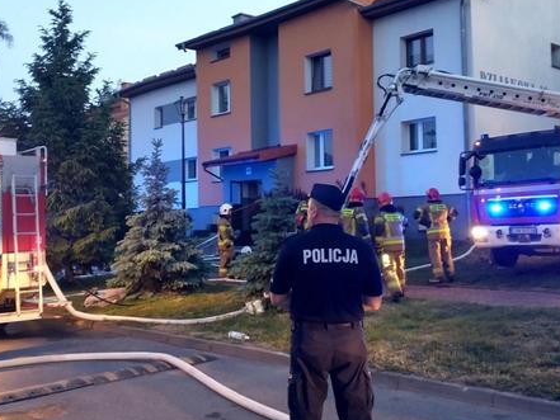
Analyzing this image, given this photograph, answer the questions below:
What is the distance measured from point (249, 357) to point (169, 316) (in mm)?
3004

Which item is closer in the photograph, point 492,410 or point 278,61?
point 492,410

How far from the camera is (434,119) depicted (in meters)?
20.6

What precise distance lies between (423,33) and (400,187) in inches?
182

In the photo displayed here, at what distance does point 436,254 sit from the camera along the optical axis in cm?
1305

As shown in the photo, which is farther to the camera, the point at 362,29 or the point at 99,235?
the point at 362,29

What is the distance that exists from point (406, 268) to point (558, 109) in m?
5.13

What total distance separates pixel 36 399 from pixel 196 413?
5.29 ft

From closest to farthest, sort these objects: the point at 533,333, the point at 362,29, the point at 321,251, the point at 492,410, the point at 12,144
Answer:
1. the point at 321,251
2. the point at 492,410
3. the point at 533,333
4. the point at 12,144
5. the point at 362,29

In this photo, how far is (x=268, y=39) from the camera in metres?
26.2

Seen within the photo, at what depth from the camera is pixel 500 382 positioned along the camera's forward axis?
6.42 metres

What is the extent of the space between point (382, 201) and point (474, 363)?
499cm

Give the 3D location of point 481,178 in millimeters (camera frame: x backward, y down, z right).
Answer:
(-13245, -593, 3732)

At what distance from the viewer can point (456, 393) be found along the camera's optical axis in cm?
640

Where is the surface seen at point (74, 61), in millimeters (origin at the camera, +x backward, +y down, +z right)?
(-16096, -3414, -4728)

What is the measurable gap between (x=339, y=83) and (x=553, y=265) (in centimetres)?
1033

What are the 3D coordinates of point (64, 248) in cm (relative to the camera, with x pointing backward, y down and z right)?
(-1468, 79, -448)

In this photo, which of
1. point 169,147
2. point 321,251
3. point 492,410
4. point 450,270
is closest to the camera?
point 321,251

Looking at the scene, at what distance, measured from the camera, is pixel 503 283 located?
12838mm

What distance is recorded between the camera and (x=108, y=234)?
48.3ft

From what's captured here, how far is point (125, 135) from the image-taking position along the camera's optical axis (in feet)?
55.4

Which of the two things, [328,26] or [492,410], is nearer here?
[492,410]

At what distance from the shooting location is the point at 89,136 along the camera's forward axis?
15297mm
